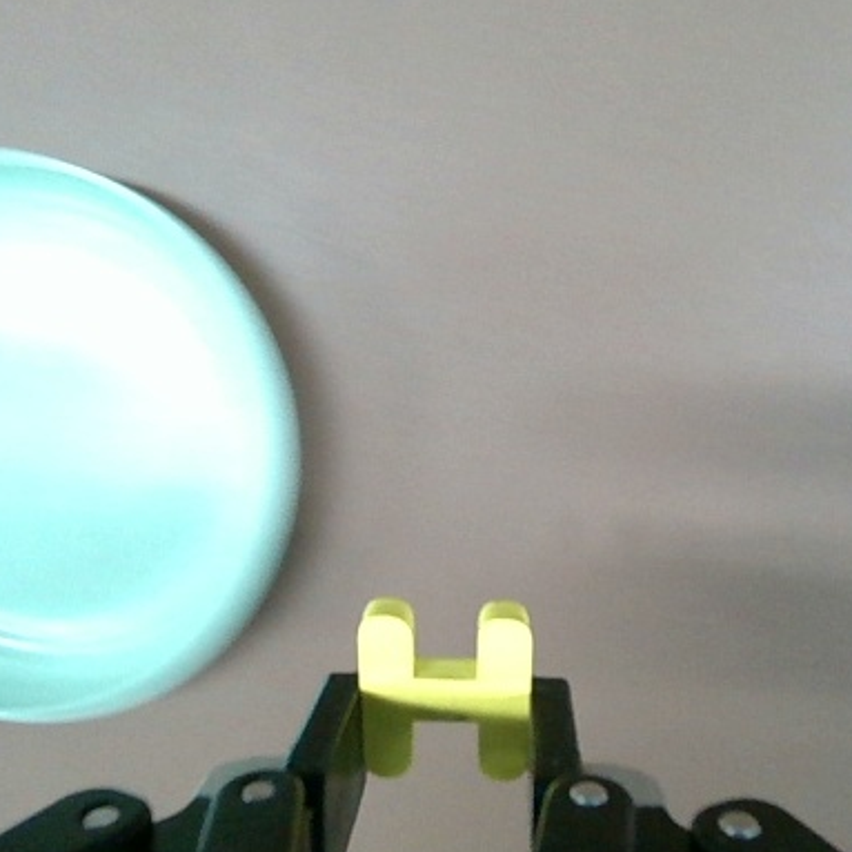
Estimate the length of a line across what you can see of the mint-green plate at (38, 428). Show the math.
Physical span ≈ 19.8 cm
Opposite edges: (38, 156), (38, 719)
Span in pixels = 719 - 156 = 563 px
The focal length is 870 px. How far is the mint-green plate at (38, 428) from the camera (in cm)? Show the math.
Distance from the camera = focal length · physical span / span in pixels = 870 · 19.8 / 563 = 30.6 cm
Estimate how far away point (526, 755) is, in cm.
15.0
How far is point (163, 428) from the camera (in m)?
0.313
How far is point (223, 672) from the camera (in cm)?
33.0
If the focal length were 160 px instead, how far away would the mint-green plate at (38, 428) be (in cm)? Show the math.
Distance from the camera = focal length · physical span / span in pixels = 160 · 19.8 / 563 = 5.6 cm
